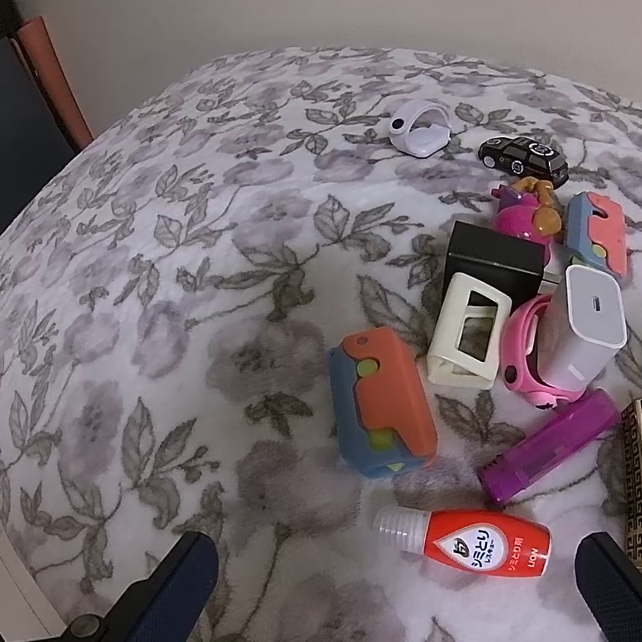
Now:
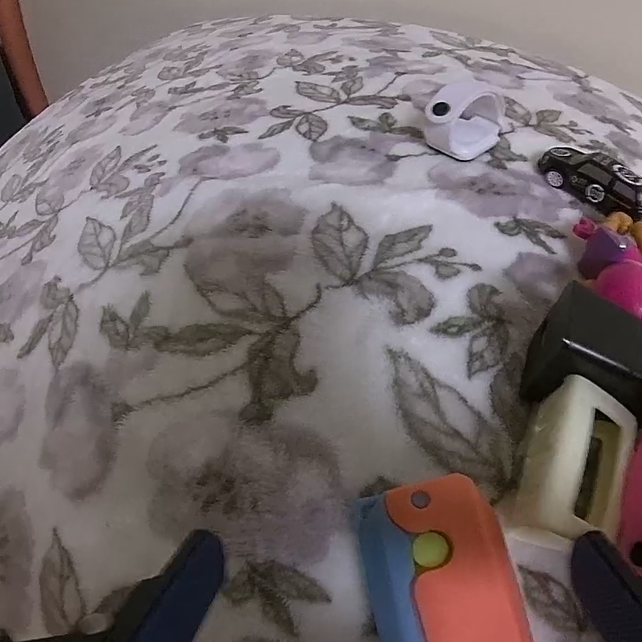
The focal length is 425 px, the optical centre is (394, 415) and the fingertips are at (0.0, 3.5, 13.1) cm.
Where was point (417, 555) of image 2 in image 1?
[358, 370]
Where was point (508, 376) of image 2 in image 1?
[434, 286]
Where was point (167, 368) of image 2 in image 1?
[222, 298]
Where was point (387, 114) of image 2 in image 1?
[370, 129]
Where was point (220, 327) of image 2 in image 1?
[256, 272]
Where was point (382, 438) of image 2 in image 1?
[351, 323]
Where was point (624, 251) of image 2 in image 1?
[519, 200]
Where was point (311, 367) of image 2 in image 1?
[310, 289]
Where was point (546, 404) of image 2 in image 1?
[446, 294]
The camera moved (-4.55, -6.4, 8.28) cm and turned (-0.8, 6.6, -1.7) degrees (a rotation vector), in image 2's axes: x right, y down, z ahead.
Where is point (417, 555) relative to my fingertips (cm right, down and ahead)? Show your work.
Match in image 1: (358, 370)
Lens distortion: small
Corrected for the turn = (358, 370) rotated by (0.8, -6.6, 1.7) degrees = (309, 361)
Shift in y = 361 - 555 = -194 px
Pixels from centre = 361 - 415 = -54 px
Depth = (focal length * move down - pixels from centre * move ahead) / shift = (425 * (-6.4) - (-54) * 8.28) / (-194) = (-2720 - (-447.12)) / (-194) = -2272.88 / (-194) = 11.7 cm
Right of the camera = (x - centre x) * depth / focal length = (417 - 394) * 11.7 / 425 = 0.6 cm
Down from the camera = (y - centre y) * depth / focal length = (555 - 415) * 11.7 / 425 = 3.9 cm
From the fingertips = (right, down, depth) - fingertips = (0.6, 3.9, 11.7) - (0.0, 3.5, 13.1) = (0.6, 0.4, -1.4) cm
Would the fingertips close on that exact spot? yes
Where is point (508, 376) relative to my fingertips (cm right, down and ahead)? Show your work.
Match in image 1: (434, 286)
Lens distortion: small
Corrected for the turn = (434, 286) rotated by (0.8, -6.6, 1.7) degrees = (389, 281)
Shift in x = 389 - 508 = -119 px
Pixels from centre = 389 - 394 = -5 px
Depth = (focal length * move right - pixels from centre * move ahead) / shift = (425 * (-4.55) - (-5) * 8.28) / (-119) = (-1933.75 - (-41.4)) / (-119) = -1892.35 / (-119) = 15.9 cm
Right of the camera = (x - centre x) * depth / focal length = (508 - 394) * 15.9 / 425 = 4.3 cm
Down from the camera = (y - centre y) * depth / focal length = (376 - 415) * 15.9 / 425 = -1.5 cm
From the fingertips = (right, down, depth) - fingertips = (4.3, -1.5, 15.9) - (0.0, 3.5, 13.1) = (4.3, -5.0, 2.8) cm
Would the fingertips close on that exact spot? no
